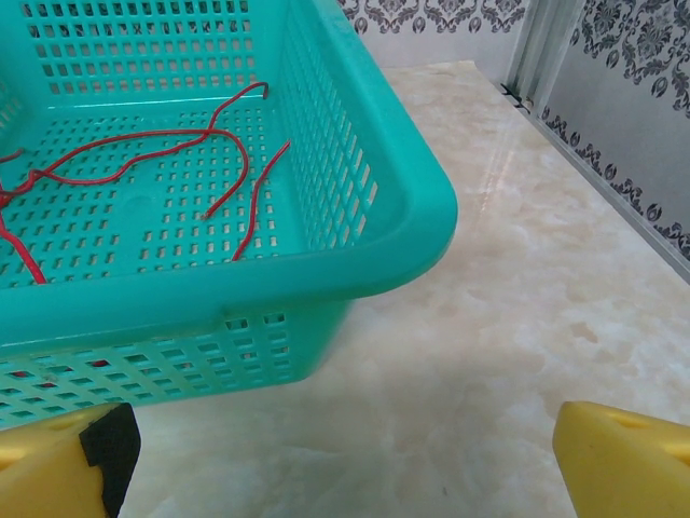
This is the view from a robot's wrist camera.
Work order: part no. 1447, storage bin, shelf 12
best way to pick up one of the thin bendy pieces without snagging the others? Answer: Pinch a free end, lift slowly.
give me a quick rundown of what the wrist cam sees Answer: A teal plastic basket with perforated sides sits on a glossy, beige marble-look surface, with some thin red wires or cords lying inside it. Yellow gripper fingers show at the bottom left and bottom right, the left one with a black patch. Behind the surface are pale walls with a dark ornamental pattern.
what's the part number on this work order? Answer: The part number is 1447.
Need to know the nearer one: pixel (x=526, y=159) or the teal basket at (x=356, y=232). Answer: the teal basket at (x=356, y=232)
